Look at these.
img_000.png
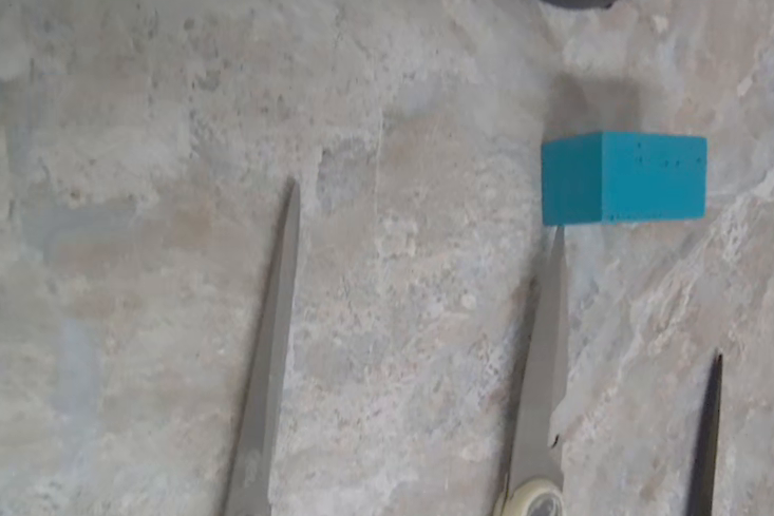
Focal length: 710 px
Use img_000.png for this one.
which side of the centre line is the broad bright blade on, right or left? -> left
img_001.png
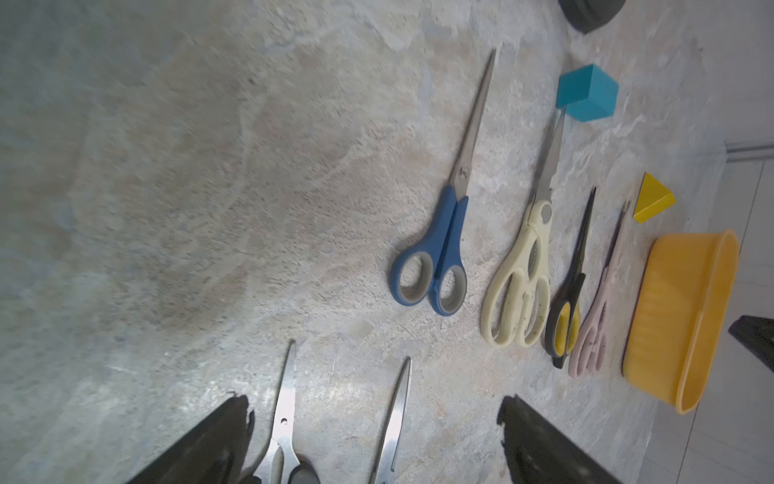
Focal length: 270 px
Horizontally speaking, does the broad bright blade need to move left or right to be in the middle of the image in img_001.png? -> left
